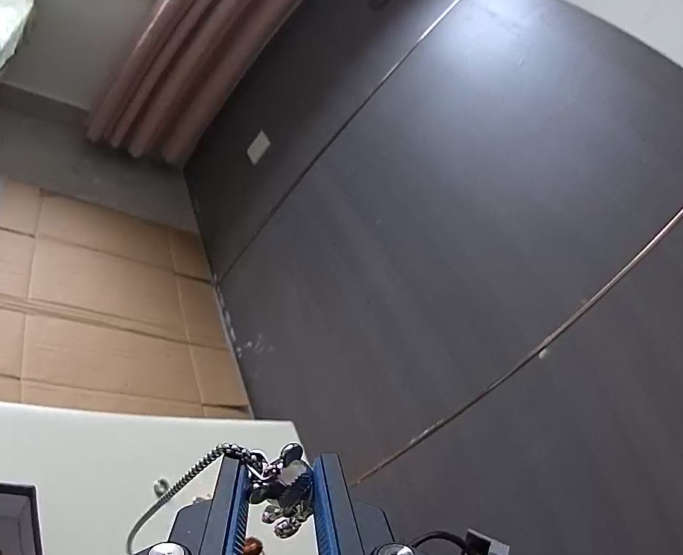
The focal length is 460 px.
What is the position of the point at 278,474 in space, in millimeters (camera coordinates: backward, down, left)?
(-119, 55, 17)

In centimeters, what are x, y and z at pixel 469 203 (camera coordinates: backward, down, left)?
(-83.0, -14.3, -24.0)

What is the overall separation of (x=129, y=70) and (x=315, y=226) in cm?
84.7

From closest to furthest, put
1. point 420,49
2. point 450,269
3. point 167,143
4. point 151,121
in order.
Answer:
point 450,269 → point 420,49 → point 151,121 → point 167,143

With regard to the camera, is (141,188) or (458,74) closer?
(458,74)

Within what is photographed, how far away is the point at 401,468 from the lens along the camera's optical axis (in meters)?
0.770

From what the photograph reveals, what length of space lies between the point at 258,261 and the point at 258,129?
48.7cm

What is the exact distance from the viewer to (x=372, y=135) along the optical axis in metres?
1.058

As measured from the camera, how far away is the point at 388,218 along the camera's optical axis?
3.147 ft

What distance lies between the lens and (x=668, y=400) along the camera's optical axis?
50.8 centimetres

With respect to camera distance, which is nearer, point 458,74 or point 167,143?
point 458,74

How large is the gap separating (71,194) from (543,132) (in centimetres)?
125.4

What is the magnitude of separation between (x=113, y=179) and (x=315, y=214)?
0.779m

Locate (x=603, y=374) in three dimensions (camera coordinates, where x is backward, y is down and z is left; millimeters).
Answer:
(-588, 125, -391)

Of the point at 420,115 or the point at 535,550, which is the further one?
the point at 420,115

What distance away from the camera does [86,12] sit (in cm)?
119.3

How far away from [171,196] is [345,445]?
114.7 cm

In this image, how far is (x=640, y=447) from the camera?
0.516 meters

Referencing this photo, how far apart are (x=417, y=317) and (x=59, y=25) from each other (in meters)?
1.464

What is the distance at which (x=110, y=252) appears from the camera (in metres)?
1.147

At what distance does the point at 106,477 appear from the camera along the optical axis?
11.59 inches

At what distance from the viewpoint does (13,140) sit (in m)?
1.175

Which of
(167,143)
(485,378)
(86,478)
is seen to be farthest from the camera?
(167,143)
